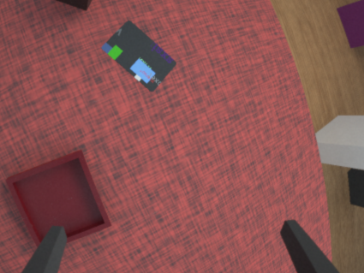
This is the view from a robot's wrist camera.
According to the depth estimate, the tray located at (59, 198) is 277mm from the camera.
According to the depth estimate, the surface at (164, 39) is 325mm from the camera.
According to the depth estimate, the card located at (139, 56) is 311mm from the camera.
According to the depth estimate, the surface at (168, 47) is 327mm from the camera.
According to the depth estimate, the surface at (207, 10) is 349mm from the camera.
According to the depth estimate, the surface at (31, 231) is 252mm from the camera.
